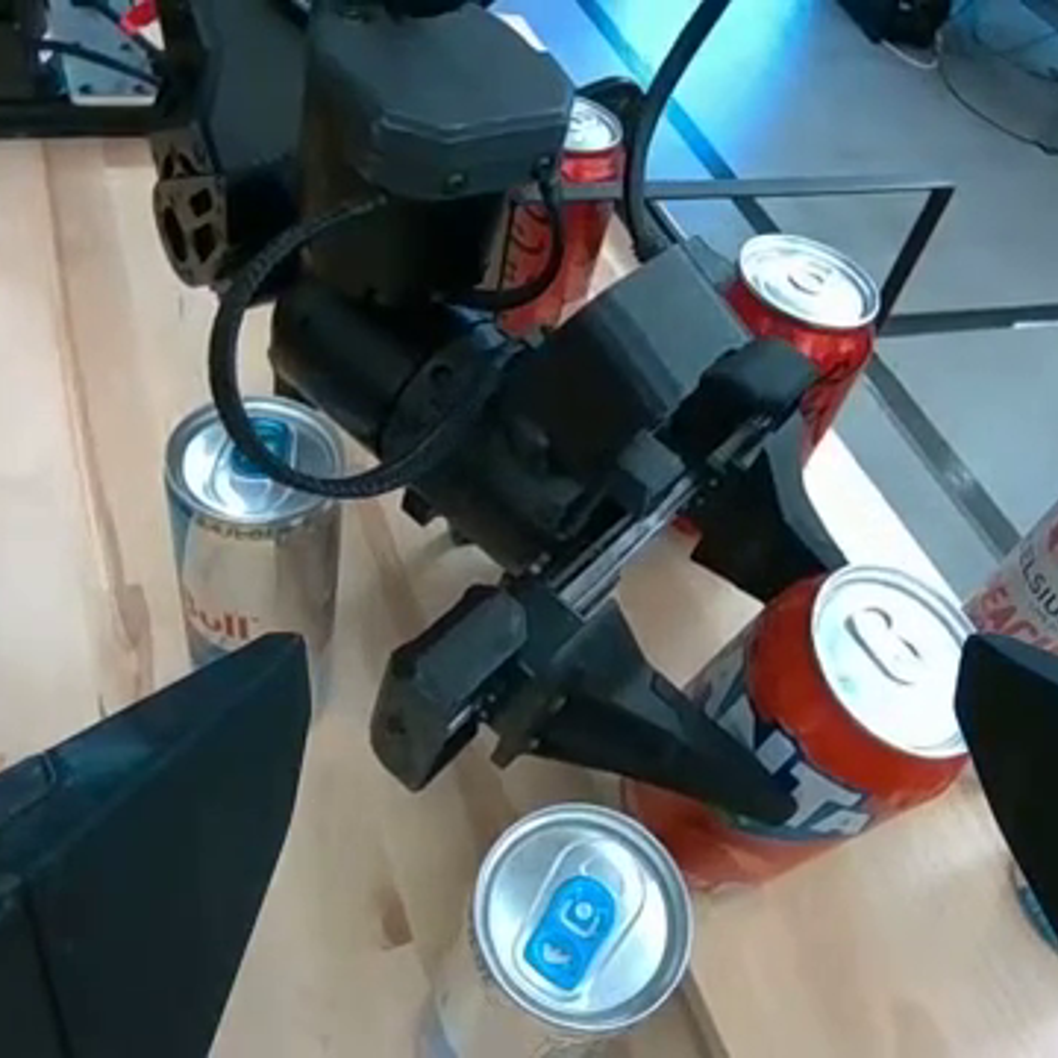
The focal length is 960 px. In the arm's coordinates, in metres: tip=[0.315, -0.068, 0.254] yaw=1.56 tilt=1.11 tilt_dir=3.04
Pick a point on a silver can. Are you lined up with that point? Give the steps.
Silver can: pixel (580, 918)
Spot straight below the gripper: (503, 1016)
Offset right in the picture ~ 0.016 m
Offset up in the picture ~ 0.020 m
Picture right, in the arm's axes = (cos(yaw), sin(yaw)) = (cos(1.56), sin(1.56)) = (0.011, 1.000)
Picture up, in the arm's axes = (-sin(yaw), cos(yaw)) = (-1.000, 0.011)
Move = offset right * picture right + offset up * picture up = 0.016 * (0.011, 1.000) + 0.020 * (-1.000, 0.011) = (-0.020, 0.016) m
Target = tip + move = (0.315, -0.068) + (-0.020, 0.016) = (0.295, -0.052) m
Distance to move = sqrt((-0.020)**2 + 0.016**2) = 0.026 m
Lined up (within 0.02 m)? 0.026 >= 0.02, so no
